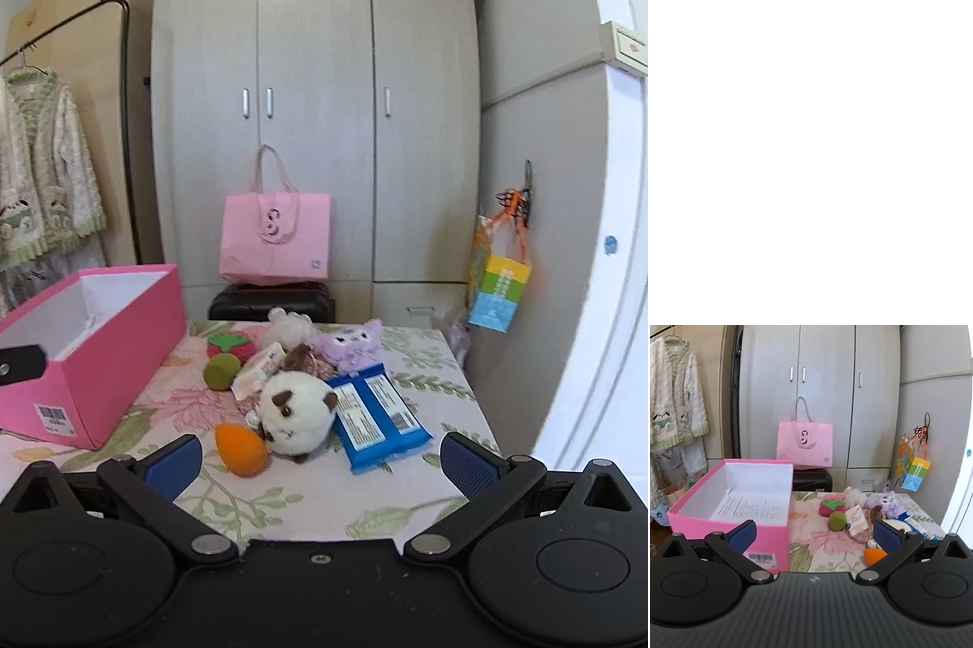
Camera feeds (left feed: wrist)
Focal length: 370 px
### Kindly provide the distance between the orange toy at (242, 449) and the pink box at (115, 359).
7.2 in

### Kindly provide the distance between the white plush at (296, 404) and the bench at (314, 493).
3.1 in

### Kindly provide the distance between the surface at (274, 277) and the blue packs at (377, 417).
29.9 in

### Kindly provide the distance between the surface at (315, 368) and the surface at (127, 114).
34.5 in

